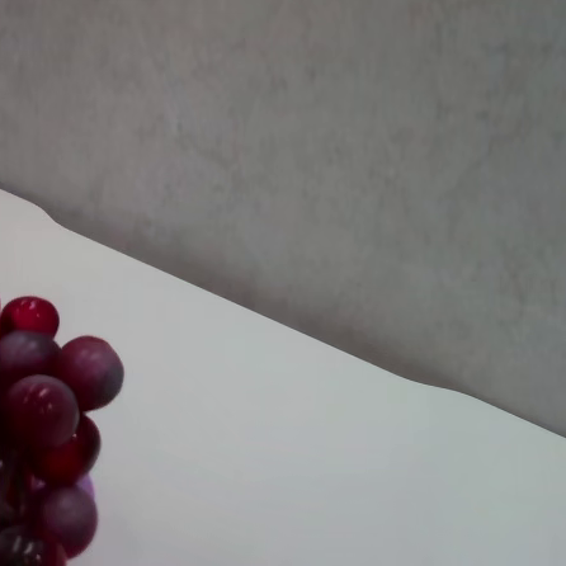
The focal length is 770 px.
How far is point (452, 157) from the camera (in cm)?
57.9
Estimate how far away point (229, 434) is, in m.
0.428
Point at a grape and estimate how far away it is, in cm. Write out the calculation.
Location: (90, 368)
Endpoints: (68, 342), (112, 399)
Size in pixels = √((112 − 68)² + (399 − 342)²) = 72 px
Actual size ≈ 2.1 cm
Depth = focal length × actual size ÷ size in pixels = 770 × 2.1 ÷ 72 = 22.5 cm
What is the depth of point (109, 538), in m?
0.316
